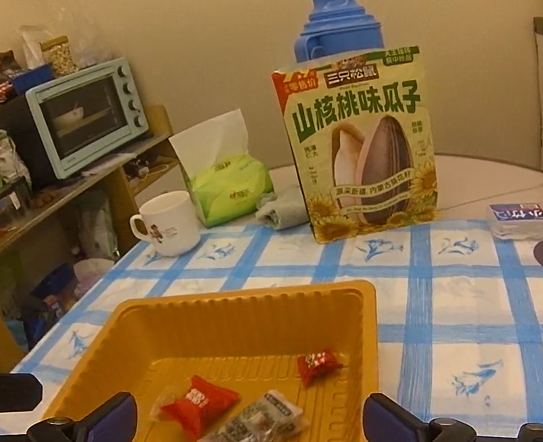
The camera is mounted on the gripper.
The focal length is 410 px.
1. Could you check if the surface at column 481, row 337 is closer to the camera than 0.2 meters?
no
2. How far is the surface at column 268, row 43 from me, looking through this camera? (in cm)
123.0 centimeters
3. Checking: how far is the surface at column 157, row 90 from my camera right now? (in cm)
143.3 centimeters
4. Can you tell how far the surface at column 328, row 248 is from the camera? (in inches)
22.8 inches
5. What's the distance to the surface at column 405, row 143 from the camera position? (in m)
0.536 meters
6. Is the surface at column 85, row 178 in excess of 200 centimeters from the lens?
no
